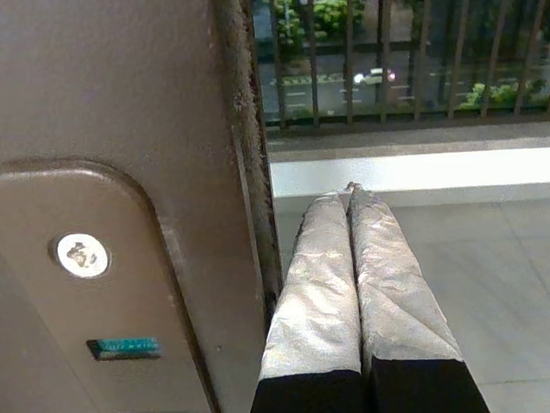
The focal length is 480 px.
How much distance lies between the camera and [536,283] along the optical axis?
1420 mm

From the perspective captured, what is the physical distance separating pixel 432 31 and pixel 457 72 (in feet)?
0.64

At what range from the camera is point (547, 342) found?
1.26 meters

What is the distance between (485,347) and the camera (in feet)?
4.17

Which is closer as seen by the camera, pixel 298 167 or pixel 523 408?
pixel 523 408

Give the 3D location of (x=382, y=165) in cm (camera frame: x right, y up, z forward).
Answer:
(40.9, 15.5, 182.0)

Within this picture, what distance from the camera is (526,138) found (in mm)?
1797

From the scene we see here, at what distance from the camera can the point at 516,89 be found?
185.8 cm

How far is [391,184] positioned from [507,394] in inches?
35.20

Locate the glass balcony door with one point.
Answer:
(16, 182)

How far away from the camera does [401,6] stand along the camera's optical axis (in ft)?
5.57

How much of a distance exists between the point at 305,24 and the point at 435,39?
1.578 feet

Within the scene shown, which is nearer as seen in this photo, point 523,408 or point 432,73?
point 523,408

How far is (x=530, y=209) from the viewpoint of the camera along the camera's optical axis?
1678 mm

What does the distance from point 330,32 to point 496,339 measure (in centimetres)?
118.0

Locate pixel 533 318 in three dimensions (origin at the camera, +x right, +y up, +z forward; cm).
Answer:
(74.8, -32.4, 132.5)

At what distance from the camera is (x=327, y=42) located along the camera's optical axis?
69.89 inches
